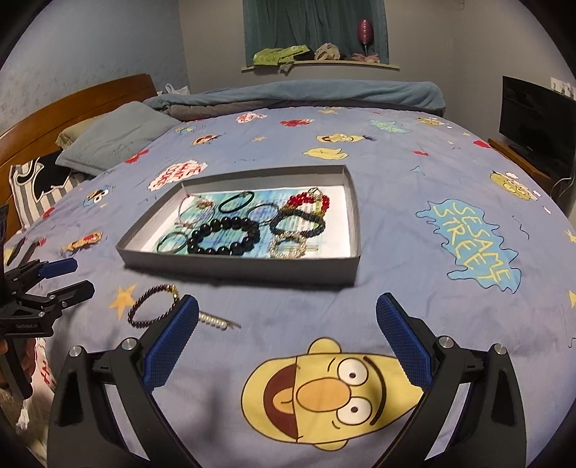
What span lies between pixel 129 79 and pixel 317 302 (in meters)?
2.005

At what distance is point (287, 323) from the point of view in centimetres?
16.7

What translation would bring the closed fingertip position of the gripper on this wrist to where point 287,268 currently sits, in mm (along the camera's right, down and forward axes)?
(1, -10, 54)

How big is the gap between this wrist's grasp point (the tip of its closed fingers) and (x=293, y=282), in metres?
0.065

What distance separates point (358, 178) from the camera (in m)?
0.345

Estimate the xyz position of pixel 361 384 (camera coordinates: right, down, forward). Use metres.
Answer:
(0.054, 0.104, 0.123)

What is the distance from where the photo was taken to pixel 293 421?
11.2cm

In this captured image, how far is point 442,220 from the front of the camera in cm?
23.7

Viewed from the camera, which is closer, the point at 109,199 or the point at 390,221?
the point at 390,221

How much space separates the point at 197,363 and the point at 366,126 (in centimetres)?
75.3

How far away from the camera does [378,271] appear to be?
0.632 feet

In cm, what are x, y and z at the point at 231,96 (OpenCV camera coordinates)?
(-30.7, -80.5, 106.6)

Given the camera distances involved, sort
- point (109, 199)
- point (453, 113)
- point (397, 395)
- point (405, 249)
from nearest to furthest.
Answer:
point (397, 395), point (405, 249), point (109, 199), point (453, 113)

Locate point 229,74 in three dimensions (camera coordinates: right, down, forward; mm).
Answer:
(-602, -1738, 1866)

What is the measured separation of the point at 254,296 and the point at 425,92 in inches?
50.39

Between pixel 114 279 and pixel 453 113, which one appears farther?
pixel 453 113

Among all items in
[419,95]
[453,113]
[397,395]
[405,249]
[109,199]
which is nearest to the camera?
[397,395]

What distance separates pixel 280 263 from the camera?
0.594 feet

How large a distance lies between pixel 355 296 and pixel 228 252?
13.8 centimetres

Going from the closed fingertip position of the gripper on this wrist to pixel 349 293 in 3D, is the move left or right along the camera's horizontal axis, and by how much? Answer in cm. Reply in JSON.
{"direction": "right", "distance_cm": 5.3}

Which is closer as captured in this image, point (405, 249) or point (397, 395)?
point (397, 395)

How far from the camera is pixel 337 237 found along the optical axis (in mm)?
238

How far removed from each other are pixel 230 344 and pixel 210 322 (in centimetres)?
2.7

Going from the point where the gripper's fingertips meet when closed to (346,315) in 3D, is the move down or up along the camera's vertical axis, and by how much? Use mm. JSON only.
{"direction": "down", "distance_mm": 25}

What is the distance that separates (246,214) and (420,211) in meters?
0.240

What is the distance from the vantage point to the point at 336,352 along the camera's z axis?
5.66 inches

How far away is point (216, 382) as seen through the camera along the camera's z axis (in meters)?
0.140
